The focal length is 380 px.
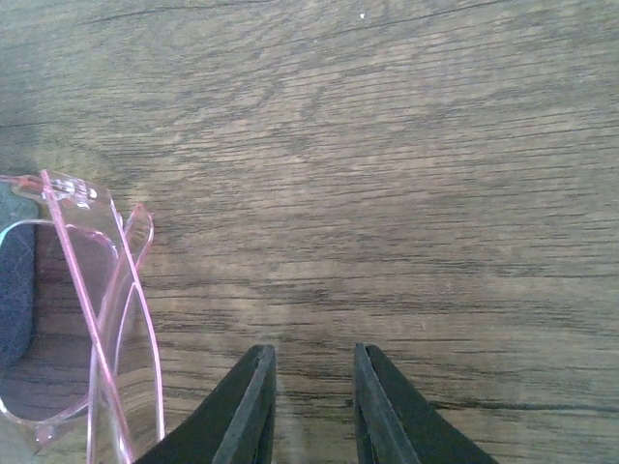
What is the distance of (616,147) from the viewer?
0.309ft

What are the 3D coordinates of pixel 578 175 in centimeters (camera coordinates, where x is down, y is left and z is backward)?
(-1.4, -6.9, -9.5)

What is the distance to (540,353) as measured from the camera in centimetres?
8.9

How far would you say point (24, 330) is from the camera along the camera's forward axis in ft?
0.413

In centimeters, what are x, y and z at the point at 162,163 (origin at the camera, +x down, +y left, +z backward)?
(-2.4, 5.0, -13.1)

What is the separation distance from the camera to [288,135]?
0.120 metres

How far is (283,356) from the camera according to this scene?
0.346 feet

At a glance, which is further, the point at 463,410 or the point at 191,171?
the point at 191,171

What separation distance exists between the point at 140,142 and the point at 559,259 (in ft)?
0.445

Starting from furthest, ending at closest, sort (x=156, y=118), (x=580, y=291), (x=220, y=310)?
(x=156, y=118), (x=220, y=310), (x=580, y=291)

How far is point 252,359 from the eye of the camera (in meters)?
0.083

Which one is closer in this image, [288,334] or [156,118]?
[288,334]

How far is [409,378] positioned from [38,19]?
20.9cm

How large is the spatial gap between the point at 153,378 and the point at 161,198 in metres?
0.058

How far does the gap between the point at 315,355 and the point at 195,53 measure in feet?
0.373

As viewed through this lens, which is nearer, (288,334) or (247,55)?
(288,334)

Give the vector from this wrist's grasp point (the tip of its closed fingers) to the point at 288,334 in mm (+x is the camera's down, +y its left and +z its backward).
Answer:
(-5, 7, -11)

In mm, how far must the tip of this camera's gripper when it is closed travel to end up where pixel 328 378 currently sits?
9

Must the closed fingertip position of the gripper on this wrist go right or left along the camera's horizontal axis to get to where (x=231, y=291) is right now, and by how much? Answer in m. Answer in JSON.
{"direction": "left", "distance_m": 0.024}

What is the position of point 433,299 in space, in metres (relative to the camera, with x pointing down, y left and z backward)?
(0.018, -0.033, -0.098)

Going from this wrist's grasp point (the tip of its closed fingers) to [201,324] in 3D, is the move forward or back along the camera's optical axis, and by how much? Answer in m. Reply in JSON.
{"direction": "forward", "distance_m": 0.019}

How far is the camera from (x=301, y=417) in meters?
0.101

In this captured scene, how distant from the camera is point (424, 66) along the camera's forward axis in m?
0.113

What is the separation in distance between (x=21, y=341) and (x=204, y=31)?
12.6 cm

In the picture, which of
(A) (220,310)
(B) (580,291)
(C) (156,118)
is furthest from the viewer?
(C) (156,118)

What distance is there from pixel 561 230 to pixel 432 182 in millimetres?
34

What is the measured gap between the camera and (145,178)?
13.1 centimetres
